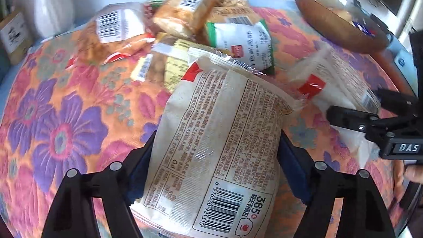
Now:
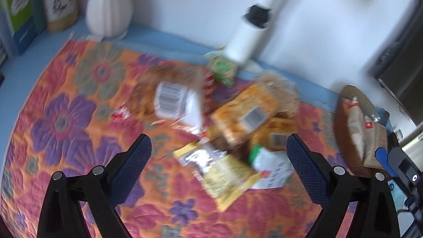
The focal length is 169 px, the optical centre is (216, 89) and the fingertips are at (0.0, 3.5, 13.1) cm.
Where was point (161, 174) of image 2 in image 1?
[123, 102]
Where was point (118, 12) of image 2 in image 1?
[59, 4]
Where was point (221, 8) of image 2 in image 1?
out of view
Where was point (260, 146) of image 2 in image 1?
[214, 23]
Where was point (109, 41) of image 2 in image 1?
[60, 34]
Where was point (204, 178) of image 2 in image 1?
[166, 80]
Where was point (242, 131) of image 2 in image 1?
[185, 14]
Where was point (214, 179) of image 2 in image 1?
[177, 73]
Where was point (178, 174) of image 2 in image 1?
[141, 94]
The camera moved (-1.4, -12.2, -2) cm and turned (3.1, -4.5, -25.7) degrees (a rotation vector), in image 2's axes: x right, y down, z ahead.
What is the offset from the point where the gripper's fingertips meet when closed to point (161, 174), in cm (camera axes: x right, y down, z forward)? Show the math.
In image 1: (123, 102)
Lens distortion: too large to triangulate
Estimated depth ≈ 17.8 cm
Right of the camera ≈ -6.6 cm
Down from the camera ≈ 10.3 cm
Offset = (right, down, depth) - fingertips = (-6.6, 10.3, 17.8) - (0.0, 3.5, 13.1) = (-6.6, 6.8, 4.7) cm
Between the fingers? no
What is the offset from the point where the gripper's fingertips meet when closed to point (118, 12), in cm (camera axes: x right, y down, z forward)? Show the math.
In image 1: (59, 4)
Lens distortion: too large to triangulate
Estimated depth ≈ 22.3 cm
Right of the camera ≈ -16.1 cm
Down from the camera ≈ -12.7 cm
Offset = (right, down, depth) - fingertips = (-16.1, -12.7, 22.3) - (0.0, 3.5, 13.1) = (-16.1, -16.2, 9.2) cm
Between the fingers? no
